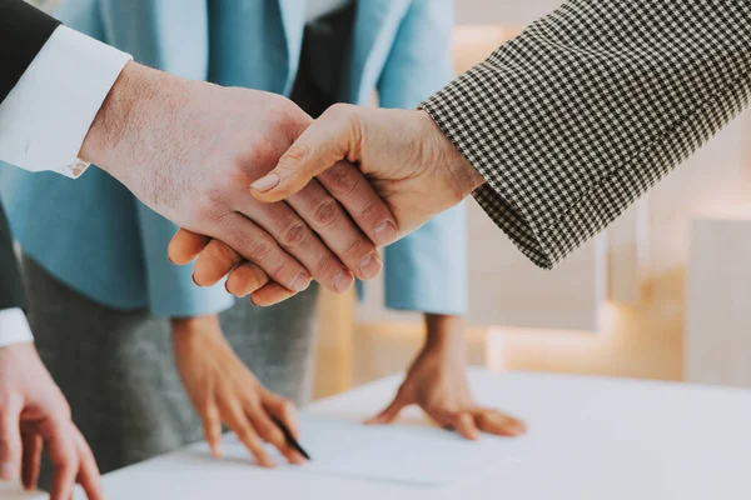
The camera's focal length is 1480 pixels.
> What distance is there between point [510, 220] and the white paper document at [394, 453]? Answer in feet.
0.9 feet
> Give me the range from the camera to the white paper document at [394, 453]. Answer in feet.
4.7 feet
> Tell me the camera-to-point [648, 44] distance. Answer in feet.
4.4 feet
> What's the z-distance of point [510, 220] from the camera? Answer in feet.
4.4 feet
